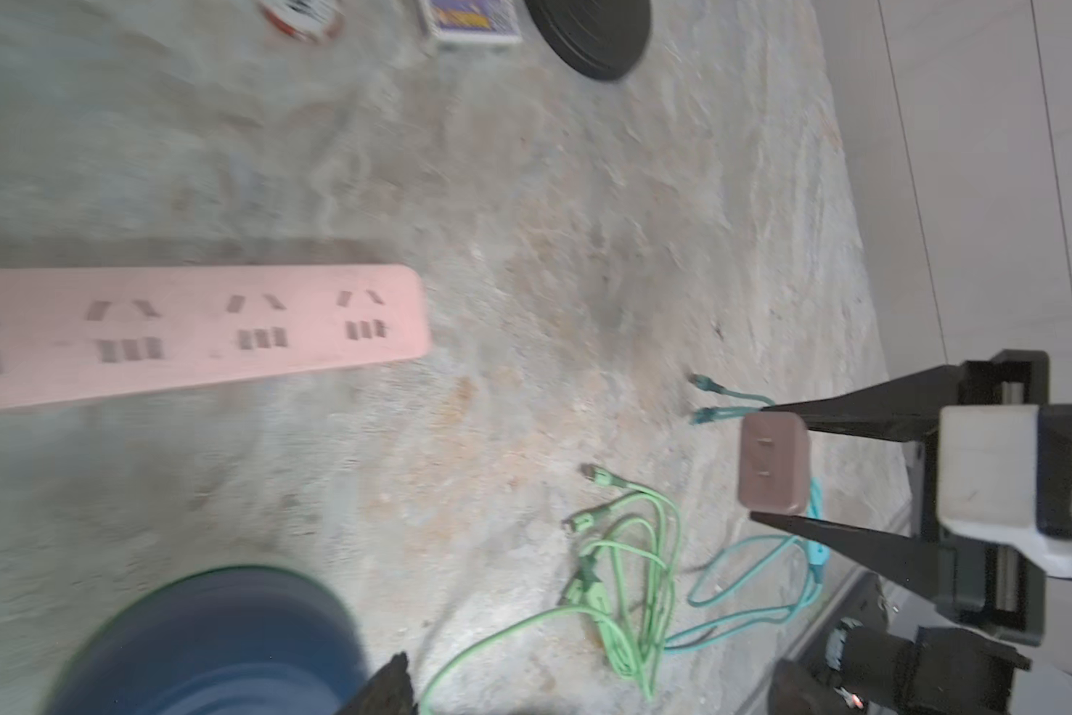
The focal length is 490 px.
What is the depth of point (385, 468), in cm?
25.5
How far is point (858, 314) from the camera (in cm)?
57.6
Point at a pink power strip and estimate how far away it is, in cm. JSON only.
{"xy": [25, 337], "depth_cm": 16.4}
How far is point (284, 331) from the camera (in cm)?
20.9
